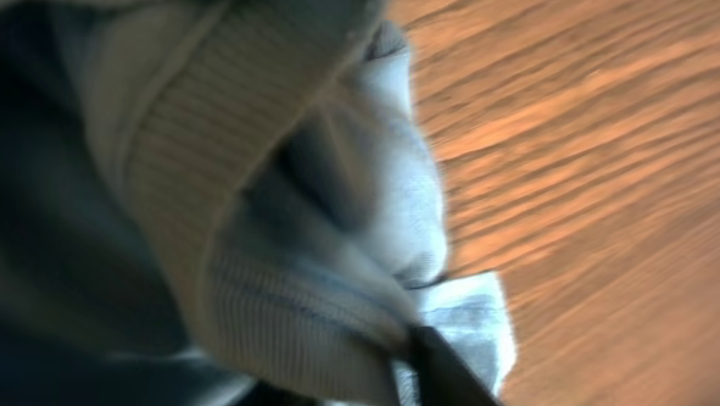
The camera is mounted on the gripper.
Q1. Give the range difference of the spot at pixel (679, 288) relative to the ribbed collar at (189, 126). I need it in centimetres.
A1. ~11.0 centimetres

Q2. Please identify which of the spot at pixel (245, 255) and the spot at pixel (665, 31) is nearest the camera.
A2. The spot at pixel (245, 255)

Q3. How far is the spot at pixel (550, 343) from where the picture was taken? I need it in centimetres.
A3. ~15.4 centimetres

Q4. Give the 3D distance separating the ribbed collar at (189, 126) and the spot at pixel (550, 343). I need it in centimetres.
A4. ~15.3 centimetres

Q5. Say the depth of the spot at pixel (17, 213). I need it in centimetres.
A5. ~7.3 centimetres

